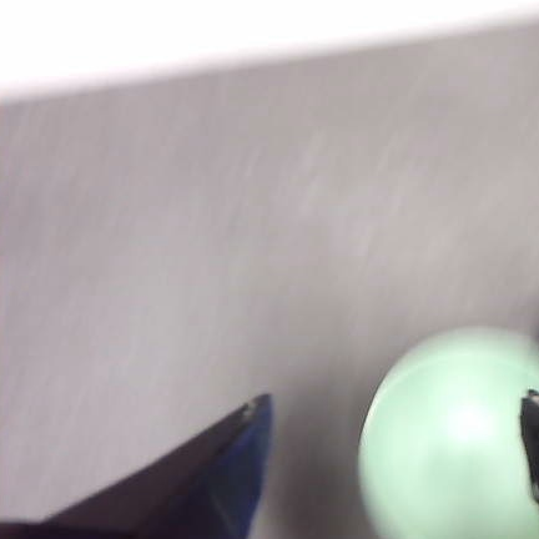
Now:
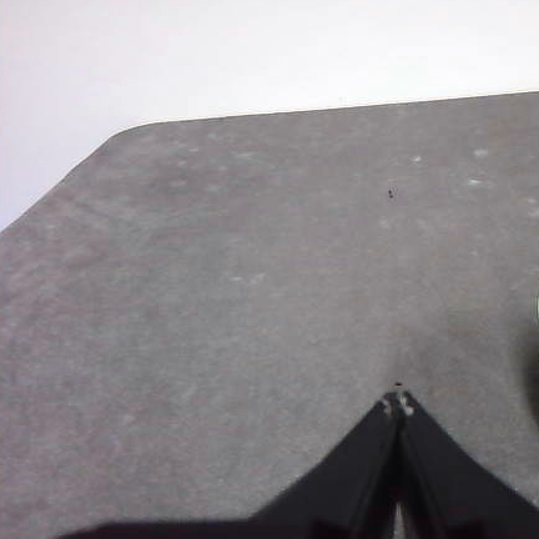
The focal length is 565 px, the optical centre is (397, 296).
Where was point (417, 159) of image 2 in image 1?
[251, 167]
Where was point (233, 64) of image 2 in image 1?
[26, 45]
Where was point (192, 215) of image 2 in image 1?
[40, 270]
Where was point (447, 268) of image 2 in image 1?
[296, 322]
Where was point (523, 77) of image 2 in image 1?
[342, 35]
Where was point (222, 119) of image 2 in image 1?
[25, 99]
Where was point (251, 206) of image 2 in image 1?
[98, 251]
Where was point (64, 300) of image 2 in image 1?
out of view
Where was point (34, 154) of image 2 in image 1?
out of view
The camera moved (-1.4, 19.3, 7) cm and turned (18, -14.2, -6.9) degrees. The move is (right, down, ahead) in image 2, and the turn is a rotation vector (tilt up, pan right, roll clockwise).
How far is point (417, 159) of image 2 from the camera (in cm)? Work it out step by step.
In image 1: (251, 167)
Lens distortion: small
Corrected for the turn = (251, 167) rotated by (-18, 14.2, 6.9) degrees = (402, 341)
Disparity in y = 341 - 159 = 182 px
Pixels from centre = 341 - 296 = 45 px
Depth = (focal length · move down - pixels from centre · move ahead) / disparity = (565 · 19.3 - 45 · 7) / 182 = (10904.5 - 315) / 182 = 10589.5 / 182 = 58.2 cm
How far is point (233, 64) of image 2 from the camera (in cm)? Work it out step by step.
In image 1: (26, 45)
Lens distortion: small
Corrected for the turn = (26, 45) rotated by (-18, 14.2, 6.9) degrees = (239, 226)
Disparity in y = 226 - 64 = 162 px
Pixels from centre = 226 - 296 = -70 px
Depth = (focal length · move down - pixels from centre · move ahead) / disparity = (565 · 19.3 - (-70) · 7) / 162 = (10904.5 - (-490)) / 162 = 11394.5 / 162 = 70.3 cm
